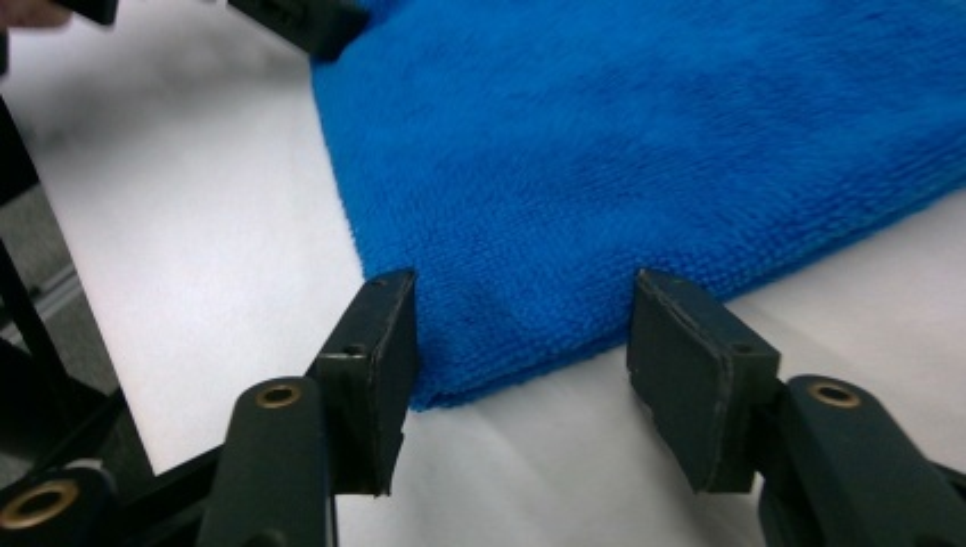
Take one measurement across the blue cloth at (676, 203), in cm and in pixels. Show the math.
Actual size ≈ 13.4 cm
Edge pixels: (345, 203), (926, 203)
Size in pixels = 926 − 345 = 581 px
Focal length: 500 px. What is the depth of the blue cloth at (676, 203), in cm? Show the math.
Distance from the camera = focal length × actual size ÷ size in pixels = 500 × 13.4 ÷ 581 = 11.5 cm
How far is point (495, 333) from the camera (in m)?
0.096
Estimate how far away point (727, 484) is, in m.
0.068
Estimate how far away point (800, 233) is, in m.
0.091
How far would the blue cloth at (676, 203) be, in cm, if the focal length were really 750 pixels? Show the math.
Distance from the camera = focal length × actual size ÷ size in pixels = 750 × 13.4 ÷ 581 = 17.3 cm
